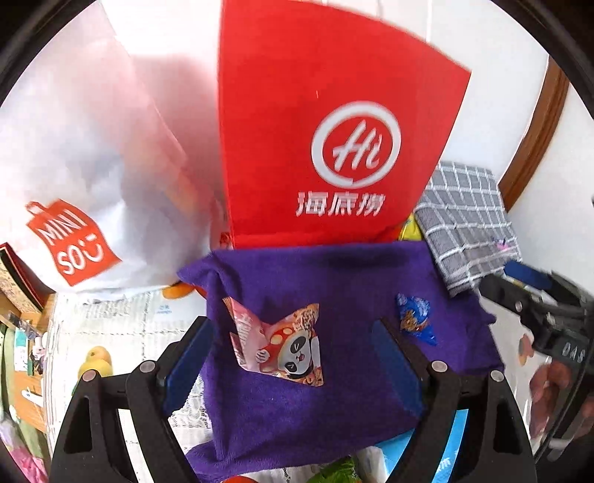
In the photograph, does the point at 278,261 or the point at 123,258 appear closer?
the point at 123,258

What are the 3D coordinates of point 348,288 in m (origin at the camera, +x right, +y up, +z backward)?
(0.064, -0.036, -0.260)

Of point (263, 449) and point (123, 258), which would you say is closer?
point (263, 449)

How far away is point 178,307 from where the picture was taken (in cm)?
22.4

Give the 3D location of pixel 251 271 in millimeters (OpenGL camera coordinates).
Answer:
(-44, -14, -243)

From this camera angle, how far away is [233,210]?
0.671 ft

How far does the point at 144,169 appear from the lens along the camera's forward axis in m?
0.132

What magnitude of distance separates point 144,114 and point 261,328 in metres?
0.197

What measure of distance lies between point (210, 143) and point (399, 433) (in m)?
0.364

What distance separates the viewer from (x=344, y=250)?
0.261 meters

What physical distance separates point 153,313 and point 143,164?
6.34 inches

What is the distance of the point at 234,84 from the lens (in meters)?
0.113

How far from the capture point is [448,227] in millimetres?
275

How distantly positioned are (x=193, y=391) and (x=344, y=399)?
0.142 m

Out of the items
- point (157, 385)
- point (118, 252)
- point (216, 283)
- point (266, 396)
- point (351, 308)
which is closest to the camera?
point (157, 385)

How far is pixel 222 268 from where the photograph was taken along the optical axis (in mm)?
222

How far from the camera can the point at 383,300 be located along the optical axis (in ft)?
0.836

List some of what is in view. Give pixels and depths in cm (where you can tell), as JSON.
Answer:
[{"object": "purple towel", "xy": [334, 282], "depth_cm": 26.3}, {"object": "pink panda snack packet", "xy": [282, 346], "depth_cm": 16.3}, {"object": "white Miniso bag", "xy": [85, 178]}, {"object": "red paper bag", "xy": [316, 123], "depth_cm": 14.9}, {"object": "small blue snack packet", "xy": [414, 320], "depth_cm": 22.9}]
